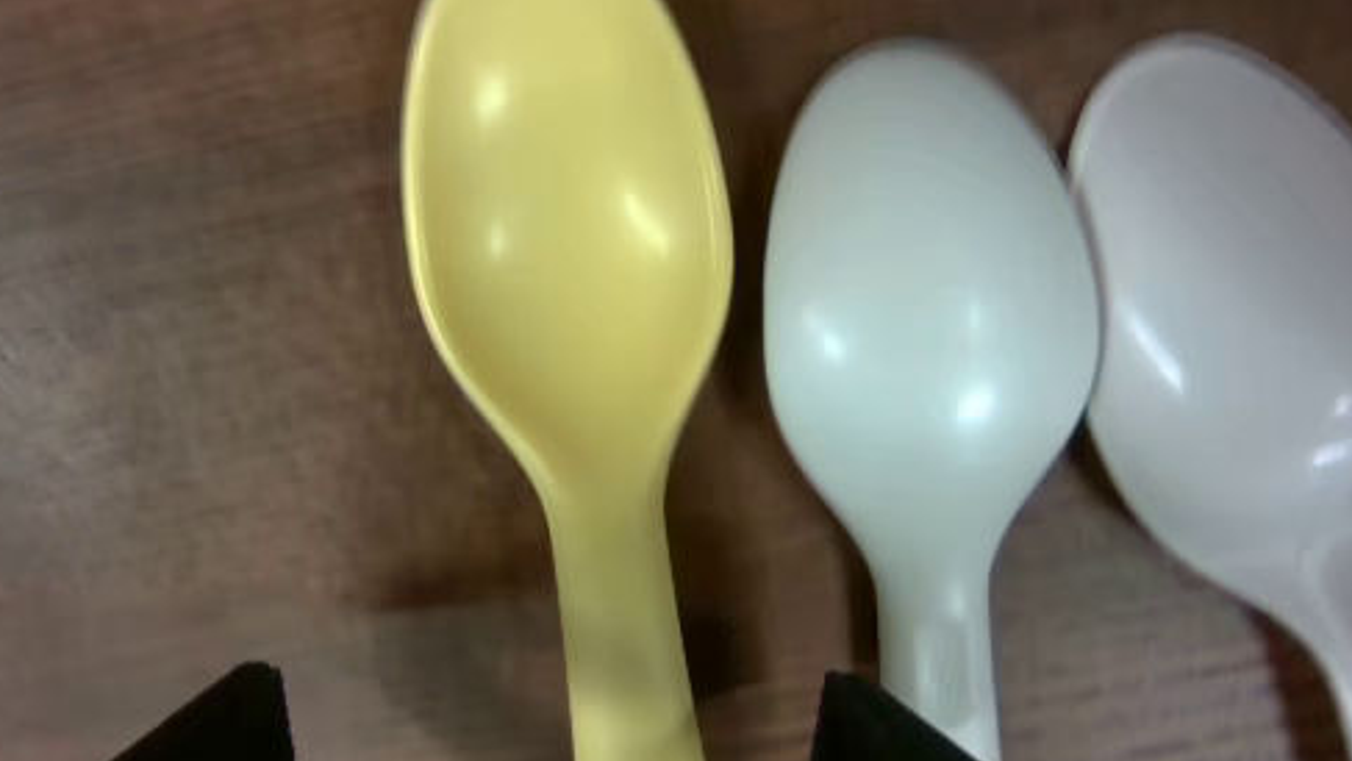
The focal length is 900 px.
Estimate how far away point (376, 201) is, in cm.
10.3
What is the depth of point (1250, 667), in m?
0.10
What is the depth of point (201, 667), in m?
0.11
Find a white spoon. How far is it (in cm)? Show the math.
Pixel: (931, 276)
Edges: (773, 398), (1081, 409)
Span in the image = √((1081 − 773)² + (409 − 398)²) = 308 px
Actual span ≈ 3.2 cm
Distance = focal length × actual span ÷ span in the image = 900 × 3.2 ÷ 308 = 9.4 cm
